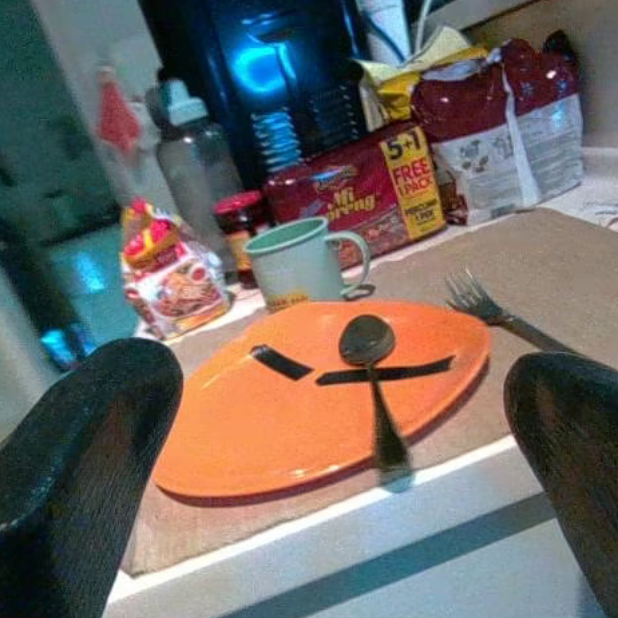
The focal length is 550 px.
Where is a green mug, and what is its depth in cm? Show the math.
Position in the image: (298, 262)
Endpoints: (254, 276), (368, 247)
Size in pixels = √((368 − 254)² + (276 − 247)²) = 118 px
Physical size ≈ 11.2 cm
Distance = focal length × physical size / size in pixels = 550 × 11.2 / 118 = 52.2 cm
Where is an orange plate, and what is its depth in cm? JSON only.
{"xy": [323, 397], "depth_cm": 37.4}
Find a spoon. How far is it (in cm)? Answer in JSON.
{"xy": [375, 383], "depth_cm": 35.4}
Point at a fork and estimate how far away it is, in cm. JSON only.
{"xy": [490, 309], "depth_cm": 40.4}
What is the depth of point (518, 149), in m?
0.579
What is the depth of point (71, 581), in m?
0.065
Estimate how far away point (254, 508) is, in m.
0.283
